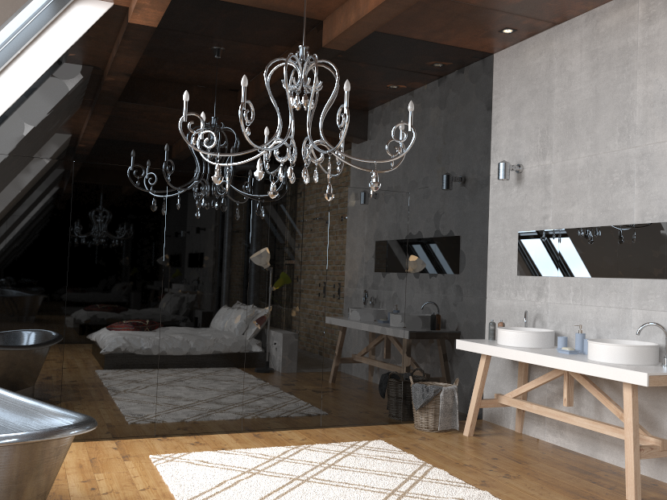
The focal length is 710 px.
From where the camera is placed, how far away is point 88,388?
5.16 meters

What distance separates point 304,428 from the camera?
5794 mm

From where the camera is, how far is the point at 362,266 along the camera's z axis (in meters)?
6.02

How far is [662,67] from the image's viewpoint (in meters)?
4.75

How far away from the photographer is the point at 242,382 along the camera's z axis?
18.4ft

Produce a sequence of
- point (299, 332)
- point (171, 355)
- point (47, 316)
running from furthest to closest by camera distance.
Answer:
1. point (299, 332)
2. point (171, 355)
3. point (47, 316)

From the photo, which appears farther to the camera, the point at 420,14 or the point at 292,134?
the point at 420,14

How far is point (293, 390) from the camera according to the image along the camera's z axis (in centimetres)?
576

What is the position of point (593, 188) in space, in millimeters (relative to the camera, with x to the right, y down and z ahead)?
(1946, -464, 5299)

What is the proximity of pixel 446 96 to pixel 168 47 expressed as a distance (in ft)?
8.05

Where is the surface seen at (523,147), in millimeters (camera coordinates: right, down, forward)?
(1633, -880, 6103)

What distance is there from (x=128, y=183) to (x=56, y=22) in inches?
48.3

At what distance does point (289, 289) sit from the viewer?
18.9 feet

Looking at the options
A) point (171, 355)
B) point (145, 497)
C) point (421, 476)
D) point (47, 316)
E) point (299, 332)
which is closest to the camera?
point (145, 497)

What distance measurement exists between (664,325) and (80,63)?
175 inches

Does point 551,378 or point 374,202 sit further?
point 374,202

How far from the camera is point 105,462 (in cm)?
463

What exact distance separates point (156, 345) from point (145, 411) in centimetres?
48

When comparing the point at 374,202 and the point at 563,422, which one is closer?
the point at 563,422

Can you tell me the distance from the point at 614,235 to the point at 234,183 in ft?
9.40

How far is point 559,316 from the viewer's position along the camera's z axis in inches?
219

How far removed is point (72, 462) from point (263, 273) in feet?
6.35

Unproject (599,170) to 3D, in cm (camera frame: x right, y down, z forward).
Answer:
(197, -59, 525)
